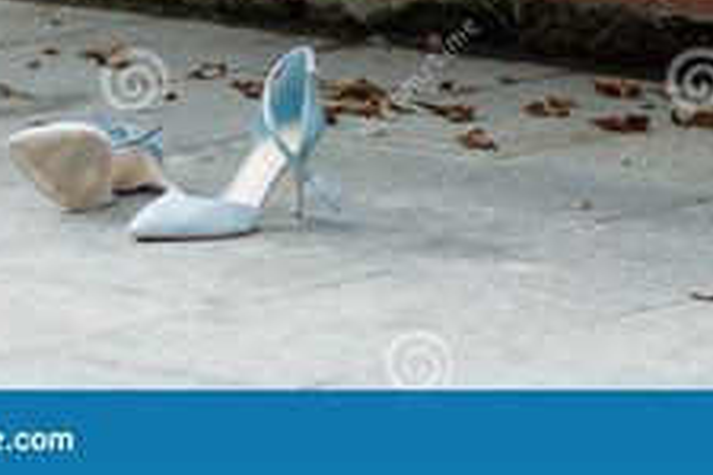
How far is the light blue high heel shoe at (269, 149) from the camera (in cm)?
820.4
